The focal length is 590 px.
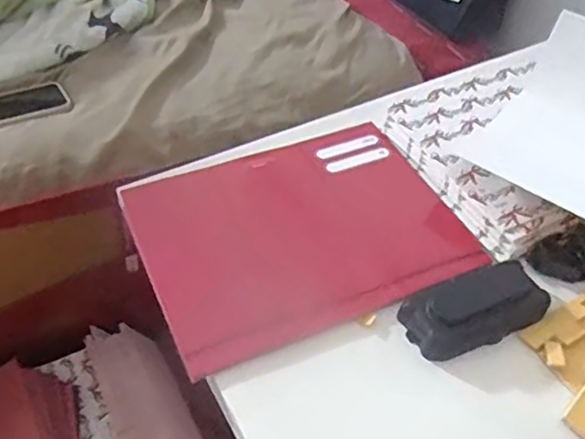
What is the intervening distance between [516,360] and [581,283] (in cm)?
9.3

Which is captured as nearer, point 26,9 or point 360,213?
point 360,213

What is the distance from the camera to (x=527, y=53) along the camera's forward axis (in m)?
0.68

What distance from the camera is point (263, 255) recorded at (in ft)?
1.64

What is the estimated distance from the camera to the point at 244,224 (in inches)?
19.93

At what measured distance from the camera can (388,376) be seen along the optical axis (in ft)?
1.44

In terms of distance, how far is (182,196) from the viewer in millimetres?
505

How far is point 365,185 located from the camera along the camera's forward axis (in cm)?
56.5

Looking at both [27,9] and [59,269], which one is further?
[27,9]

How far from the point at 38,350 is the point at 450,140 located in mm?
617

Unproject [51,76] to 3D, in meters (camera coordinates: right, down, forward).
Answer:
(-0.348, -0.205, 0.813)

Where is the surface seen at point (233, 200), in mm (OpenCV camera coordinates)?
(-54, -17, 518)

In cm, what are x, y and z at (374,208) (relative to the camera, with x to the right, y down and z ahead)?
(7.3, -1.1, 55.8)

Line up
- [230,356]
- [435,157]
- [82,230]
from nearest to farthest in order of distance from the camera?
[230,356], [435,157], [82,230]

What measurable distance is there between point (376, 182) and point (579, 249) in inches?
6.82

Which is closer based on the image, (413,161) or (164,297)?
(164,297)

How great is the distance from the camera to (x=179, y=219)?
0.49 meters

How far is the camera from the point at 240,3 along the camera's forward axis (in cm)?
96.9

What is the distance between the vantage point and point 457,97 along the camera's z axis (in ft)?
2.00

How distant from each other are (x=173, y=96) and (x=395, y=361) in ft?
1.57

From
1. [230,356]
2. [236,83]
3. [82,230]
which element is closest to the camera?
[230,356]

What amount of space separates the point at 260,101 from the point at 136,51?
21.6 cm

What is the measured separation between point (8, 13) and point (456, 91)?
64.2 cm
